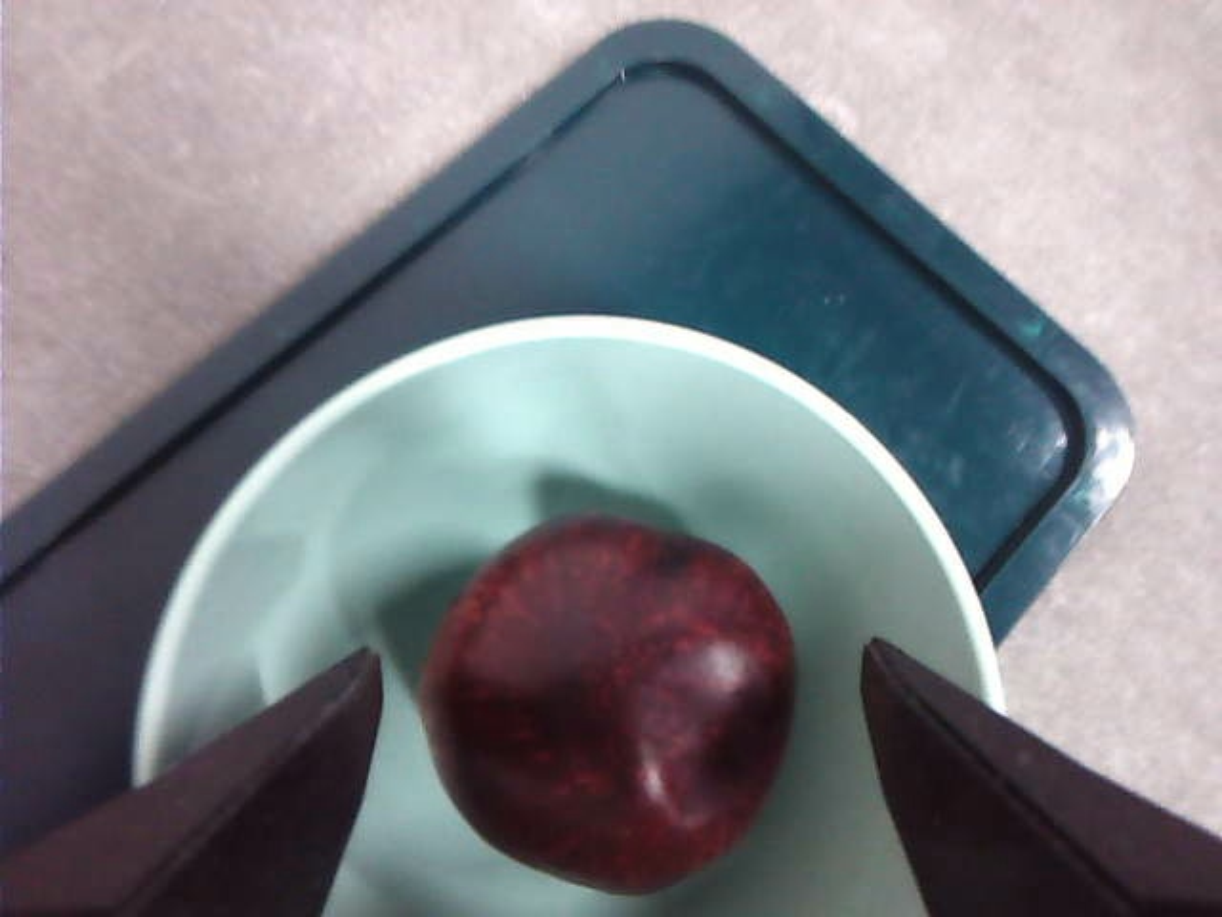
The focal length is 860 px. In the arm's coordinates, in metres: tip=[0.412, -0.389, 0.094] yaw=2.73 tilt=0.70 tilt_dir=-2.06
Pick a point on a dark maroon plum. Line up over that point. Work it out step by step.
Dark maroon plum: pixel (611, 707)
Going straight down, the gripper lands at: (632, 668)
Offset right in the picture ≈ -0.003 m
Offset up in the picture ≈ -0.006 m
Picture right, in the arm's axes = (cos(yaw), sin(yaw)) = (cos(2.73), sin(2.73)) = (-0.916, 0.400)
Picture up, in the arm's axes = (-sin(yaw), cos(yaw)) = (-0.400, -0.916)
Move = offset right * picture right + offset up * picture up = -0.003 * (-0.916, 0.400) + (-0.006) * (-0.400, -0.916) = (0.005, 0.004) m
New position = tip + move = (0.412, -0.389) + (0.005, 0.004) = (0.417, -0.385) m
Distance to move = sqrt(0.005^2 + 0.004^2) = 0.006 m
Lined up already (within 0.02 m)? 0.006 < 0.02, so yes
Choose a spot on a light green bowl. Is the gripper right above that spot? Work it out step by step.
Light green bowl: pixel (571, 381)
Going straight down, the gripper lands at: (632, 668)
Offset right in the picture ≈ -0.010 m
Offset up in the picture ≈ 0.052 m
Picture right, in the arm's axes = (cos(yaw), sin(yaw)) = (cos(2.73), sin(2.73)) = (-0.916, 0.400)
Picture up, in the arm's axes = (-sin(yaw), cos(yaw)) = (-0.400, -0.916)
Move = offset right * picture right + offset up * picture up = -0.010 * (-0.916, 0.400) + 0.052 * (-0.400, -0.916) = (-0.012, -0.052) m
New position = tip + move = (0.412, -0.389) + (-0.012, -0.052) = (0.400, -0.441) m
Distance to move = sqrt((-0.012)^2 + (-0.052)^2) = 0.053 m
Lined up (within 0.02 m)? 0.053 >= 0.02, so no
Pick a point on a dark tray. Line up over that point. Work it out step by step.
Dark tray: pixel (764, 213)
Going straight down, the gripper lands at: (632, 668)
Offset right in the picture ≈ 0.036 m
Offset up in the picture ≈ 0.114 m
Picture right, in the arm's axes = (cos(yaw), sin(yaw)) = (cos(2.73), sin(2.73)) = (-0.916, 0.400)
Picture up, in the arm's axes = (-sin(yaw), cos(yaw)) = (-0.400, -0.916)
Move = offset right * picture right + offset up * picture up = 0.036 * (-0.916, 0.400) + 0.114 * (-0.400, -0.916) = (-0.079, -0.090) m
New position = tip + move = (0.412, -0.389) + (-0.079, -0.090) = (0.333, -0.479) m
Distance to move = sqrt((-0.079)^2 + (-0.090)^2) = 0.120 m
Lined up already (within 0.02 m)? 0.120 >= 0.02, so no
